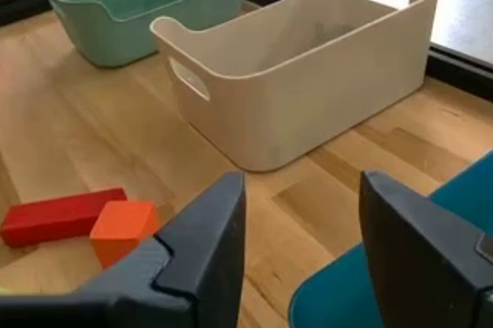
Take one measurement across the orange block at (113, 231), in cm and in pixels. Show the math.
Physical span ≈ 3.9 cm
Edge pixels: (92, 248), (150, 203)
Span in the image = √((150 − 92)² + (248 − 203)²) = 73 px
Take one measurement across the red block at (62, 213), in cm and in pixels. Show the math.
Physical span ≈ 2.5 cm
Edge pixels: (60, 199), (67, 237)
Span in the image = √((67 − 60)² + (237 − 199)²) = 39 px
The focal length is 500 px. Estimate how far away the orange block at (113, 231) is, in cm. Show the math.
Depth = focal length × physical span ÷ span in the image = 500 × 3.9 ÷ 73 = 26.7 cm
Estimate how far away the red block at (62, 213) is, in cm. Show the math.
Depth = focal length × physical span ÷ span in the image = 500 × 2.5 ÷ 39 = 32.1 cm
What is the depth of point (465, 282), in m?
0.06
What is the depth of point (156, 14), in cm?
50.4
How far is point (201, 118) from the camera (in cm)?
37.8
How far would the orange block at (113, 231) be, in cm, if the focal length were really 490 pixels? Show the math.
Depth = focal length × physical span ÷ span in the image = 490 × 3.9 ÷ 73 = 26.2 cm
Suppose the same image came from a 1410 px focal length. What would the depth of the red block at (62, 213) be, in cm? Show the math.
Depth = focal length × physical span ÷ span in the image = 1410 × 2.5 ÷ 39 = 90.4 cm
